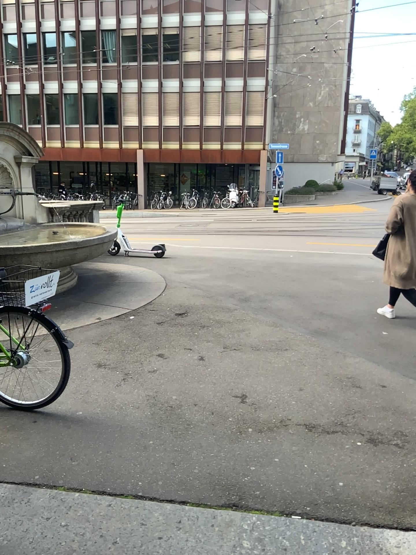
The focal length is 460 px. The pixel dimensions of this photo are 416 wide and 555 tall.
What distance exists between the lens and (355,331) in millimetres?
4703

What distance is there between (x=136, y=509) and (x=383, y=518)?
3.72 ft

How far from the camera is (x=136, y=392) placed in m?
3.34

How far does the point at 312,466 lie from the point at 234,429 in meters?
0.55

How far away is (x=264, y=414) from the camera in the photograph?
306 cm

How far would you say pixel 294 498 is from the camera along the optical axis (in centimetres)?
222

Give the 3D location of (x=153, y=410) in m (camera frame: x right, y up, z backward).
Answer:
(-0.36, -0.93, -3.08)

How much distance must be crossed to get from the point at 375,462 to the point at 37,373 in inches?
97.7

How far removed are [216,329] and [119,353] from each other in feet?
3.76

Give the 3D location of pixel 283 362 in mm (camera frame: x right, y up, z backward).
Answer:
(663, -783, -3971)

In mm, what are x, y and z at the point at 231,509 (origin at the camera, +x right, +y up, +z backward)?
(115, -1104, -2131)

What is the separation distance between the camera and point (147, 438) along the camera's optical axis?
2.73m

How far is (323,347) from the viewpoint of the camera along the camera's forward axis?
4324mm

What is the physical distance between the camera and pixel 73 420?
2.91 metres

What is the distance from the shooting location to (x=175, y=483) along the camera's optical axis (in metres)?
2.32

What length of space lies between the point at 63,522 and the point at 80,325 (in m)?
2.87

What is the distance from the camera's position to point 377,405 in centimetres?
319
